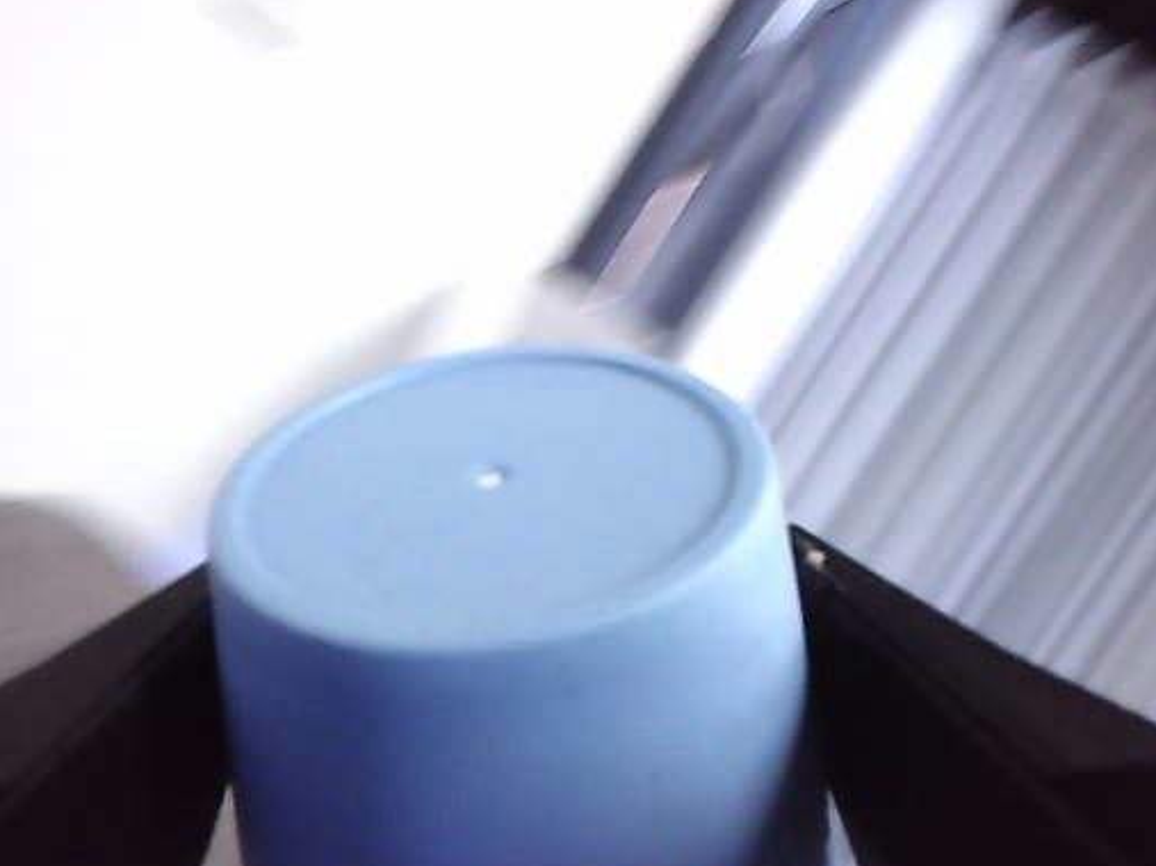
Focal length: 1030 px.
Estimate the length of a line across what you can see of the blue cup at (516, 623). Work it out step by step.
Physical size ≈ 5.5 cm
Opposite edges: (215, 623), (801, 623)
Size in pixels = 801 - 215 = 586 px
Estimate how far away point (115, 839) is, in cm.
9.4
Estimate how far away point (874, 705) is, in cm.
10.6
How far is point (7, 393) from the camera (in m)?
0.781
